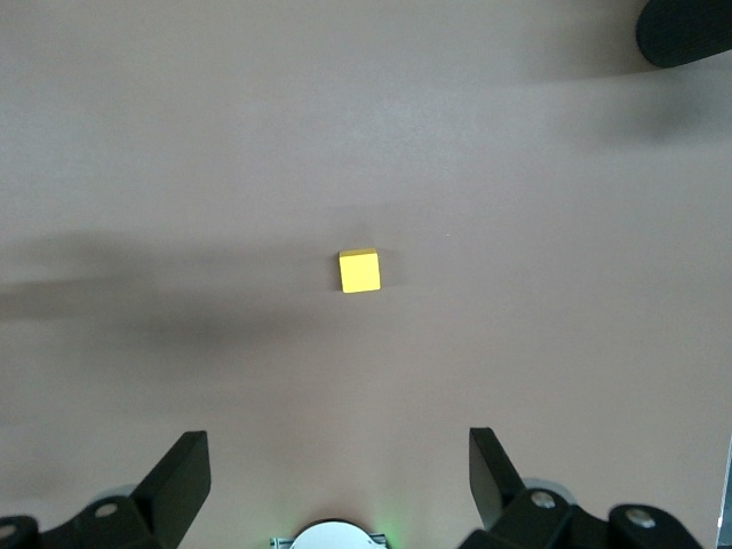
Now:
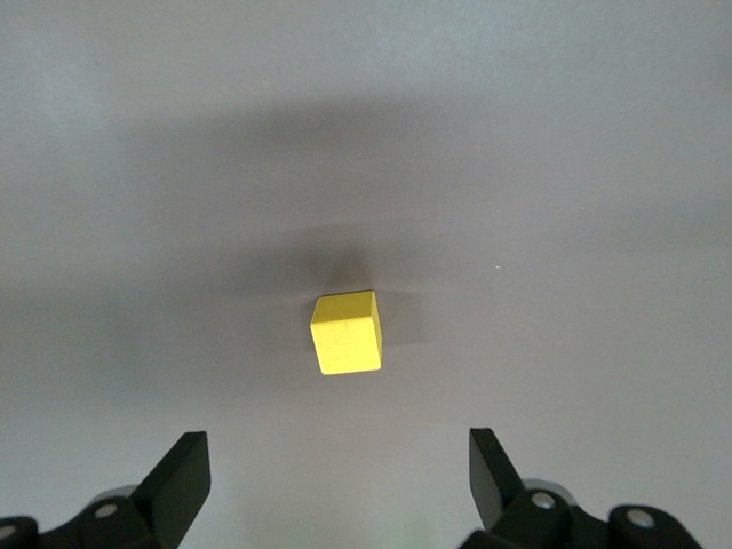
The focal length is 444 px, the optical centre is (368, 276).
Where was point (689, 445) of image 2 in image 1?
[568, 361]
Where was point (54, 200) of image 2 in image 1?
[179, 181]
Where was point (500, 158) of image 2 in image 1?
[447, 170]
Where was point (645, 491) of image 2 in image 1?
[545, 399]
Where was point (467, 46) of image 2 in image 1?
[429, 110]
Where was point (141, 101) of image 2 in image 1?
[248, 126]
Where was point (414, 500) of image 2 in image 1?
[392, 412]
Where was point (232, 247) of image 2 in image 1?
[288, 216]
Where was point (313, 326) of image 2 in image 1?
[340, 259]
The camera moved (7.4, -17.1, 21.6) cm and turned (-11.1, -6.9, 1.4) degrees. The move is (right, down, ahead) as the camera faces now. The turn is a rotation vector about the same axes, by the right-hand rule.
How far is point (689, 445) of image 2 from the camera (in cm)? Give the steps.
Same point in image 1: (568, 361)
Lens distortion: small
Corrected for the turn = (568, 361) rotated by (11.1, 6.9, -1.4) degrees = (633, 271)
Disparity in y = 271 - 445 = -174 px
Pixels from centre = 271 - 276 = -5 px
Depth = (focal length · move down - pixels from centre · move ahead) / disparity = (444 · (-17.1) - (-5) · 21.6) / (-174) = (-7592.4 - (-108)) / (-174) = -7484.4 / (-174) = 43.0 cm
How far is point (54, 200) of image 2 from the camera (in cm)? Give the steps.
Same point in image 1: (179, 181)
Lens distortion: small
Corrected for the turn = (179, 181) rotated by (11.1, 6.9, -1.4) degrees = (227, 97)
Disparity in x = 227 - 54 = 173 px
Pixels from centre = 227 - 368 = -141 px
Depth = (focal length · move right - pixels from centre · move ahead) / disparity = (444 · 7.4 - (-141) · 21.6) / 173 = (3285.6 - (-3045.6)) / 173 = 6331.2 / 173 = 36.6 cm
